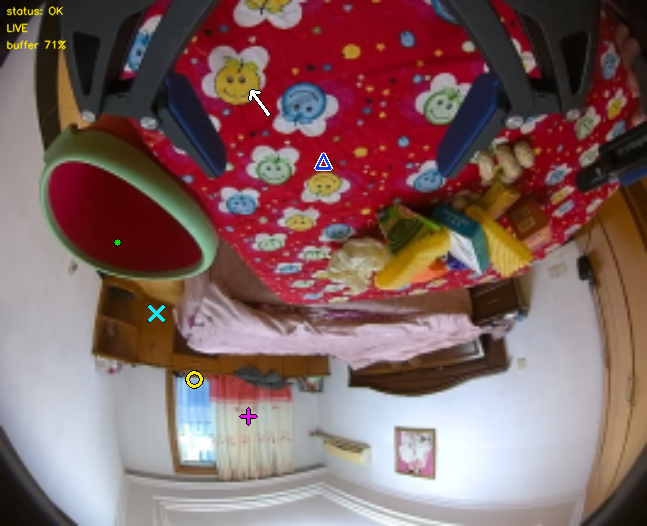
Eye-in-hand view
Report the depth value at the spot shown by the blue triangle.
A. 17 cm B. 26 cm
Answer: A. 17 cm
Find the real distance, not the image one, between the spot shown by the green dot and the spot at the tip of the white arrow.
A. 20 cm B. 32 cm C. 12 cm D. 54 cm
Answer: B. 32 cm
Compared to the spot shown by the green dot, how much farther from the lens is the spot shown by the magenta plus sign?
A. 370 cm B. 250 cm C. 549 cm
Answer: B. 250 cm
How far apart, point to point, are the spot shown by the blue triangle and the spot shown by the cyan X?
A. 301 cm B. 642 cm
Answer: A. 301 cm
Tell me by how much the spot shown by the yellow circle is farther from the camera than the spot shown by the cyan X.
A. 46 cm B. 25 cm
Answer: A. 46 cm
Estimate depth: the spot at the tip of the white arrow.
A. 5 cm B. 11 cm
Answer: B. 11 cm
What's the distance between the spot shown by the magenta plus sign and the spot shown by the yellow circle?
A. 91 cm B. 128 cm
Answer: A. 91 cm
